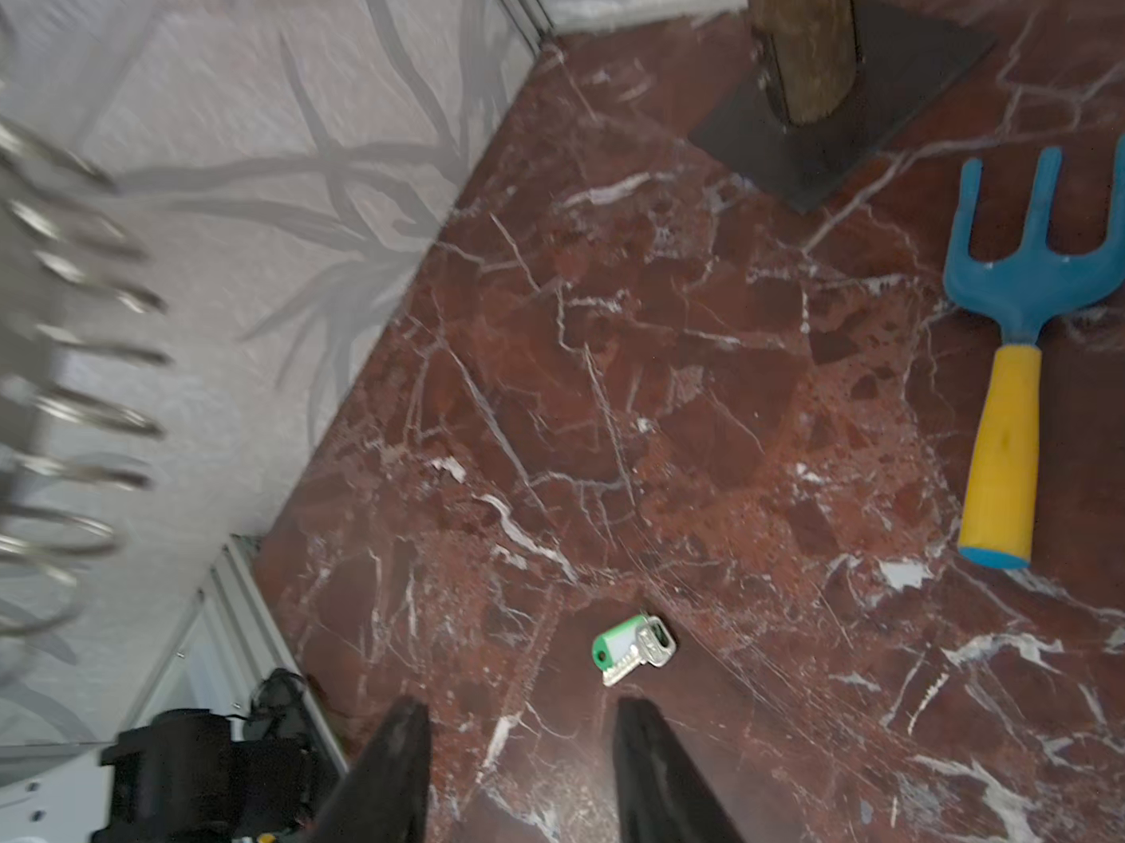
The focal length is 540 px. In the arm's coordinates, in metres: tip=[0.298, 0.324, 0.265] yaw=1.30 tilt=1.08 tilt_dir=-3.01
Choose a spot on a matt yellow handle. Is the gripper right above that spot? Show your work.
Matt yellow handle: at (1006, 456)
Spot straight below the gripper: (810, 722)
Offset right in the picture ~ 0.111 m
Offset up in the picture ~ 0.105 m
Picture right, in the arm's axes = (cos(yaw), sin(yaw)) = (cos(1.30), sin(1.30)) = (0.267, 0.964)
Picture up, in the arm's axes = (-sin(yaw), cos(yaw)) = (-0.964, 0.267)
Move = offset right * picture right + offset up * picture up = 0.111 * (0.267, 0.964) + 0.105 * (-0.964, 0.267) = (-0.072, 0.135) m
Goal = tip + move = (0.298, 0.324) + (-0.072, 0.135) = (0.226, 0.459) m
Distance to move = sqrt((-0.072)**2 + 0.135**2) = 0.153 m
Lined up (within 0.02 m)? 0.153 >= 0.02, so no
